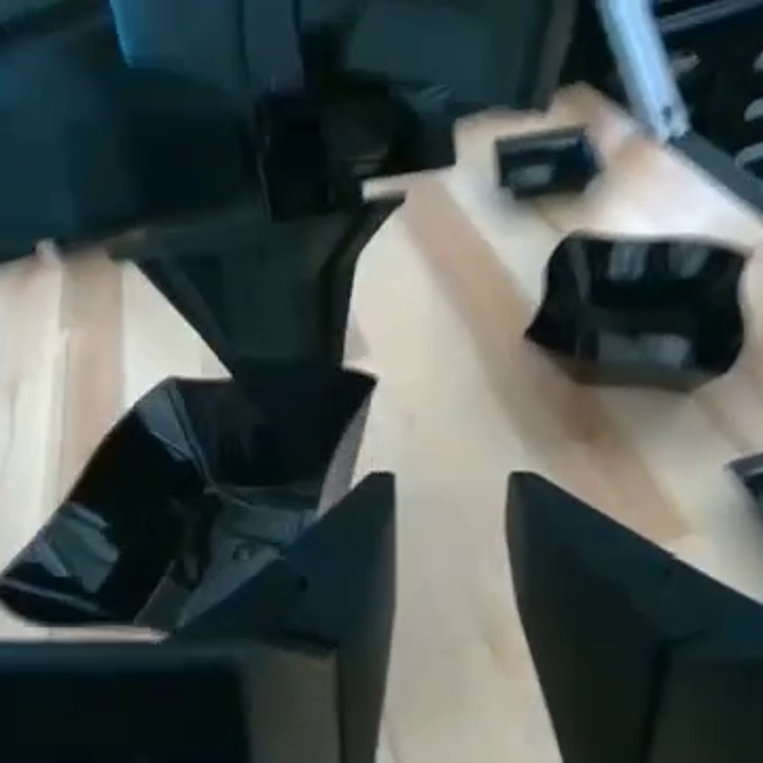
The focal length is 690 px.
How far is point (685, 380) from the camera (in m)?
0.29
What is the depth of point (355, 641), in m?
0.07
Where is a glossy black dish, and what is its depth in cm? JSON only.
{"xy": [639, 321], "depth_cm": 33.9}
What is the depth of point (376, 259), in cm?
41.8
